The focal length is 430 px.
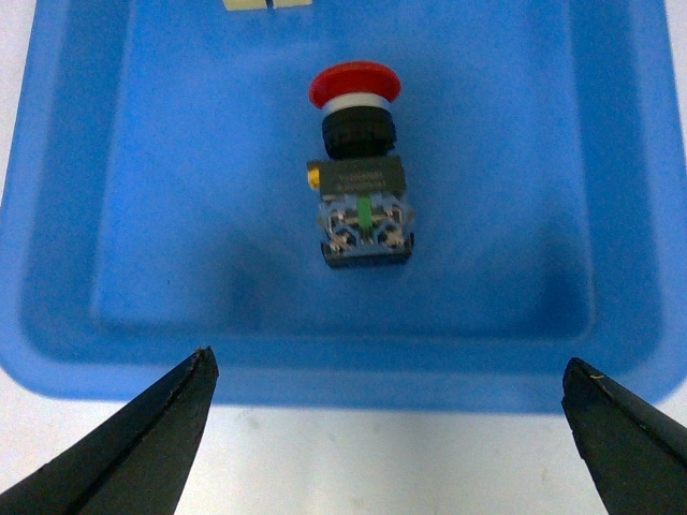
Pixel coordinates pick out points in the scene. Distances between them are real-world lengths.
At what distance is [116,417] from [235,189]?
146mm

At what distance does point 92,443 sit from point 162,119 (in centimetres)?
18.7

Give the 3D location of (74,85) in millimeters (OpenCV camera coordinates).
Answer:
(-119, -79, 188)

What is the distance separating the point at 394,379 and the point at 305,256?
7.0 centimetres

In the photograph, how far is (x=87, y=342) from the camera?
7.14 inches

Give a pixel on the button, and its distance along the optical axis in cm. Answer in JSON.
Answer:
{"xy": [360, 171], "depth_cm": 17.3}

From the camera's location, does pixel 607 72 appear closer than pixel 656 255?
No

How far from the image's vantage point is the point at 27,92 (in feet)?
0.584

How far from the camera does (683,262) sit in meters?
0.152

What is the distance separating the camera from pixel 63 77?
7.24 inches

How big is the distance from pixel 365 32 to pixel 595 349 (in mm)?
182

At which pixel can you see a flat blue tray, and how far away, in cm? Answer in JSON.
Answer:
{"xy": [161, 216], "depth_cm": 20.6}

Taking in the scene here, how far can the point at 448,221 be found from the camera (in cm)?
19.6

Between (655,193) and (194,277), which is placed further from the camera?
(194,277)

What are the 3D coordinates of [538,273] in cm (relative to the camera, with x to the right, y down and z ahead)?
(8.6, 0.4, 18.9)

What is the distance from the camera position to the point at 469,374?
157 millimetres

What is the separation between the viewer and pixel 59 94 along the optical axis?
0.182 m

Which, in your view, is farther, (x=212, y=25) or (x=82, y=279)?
(x=212, y=25)

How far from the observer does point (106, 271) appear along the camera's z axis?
7.90 inches
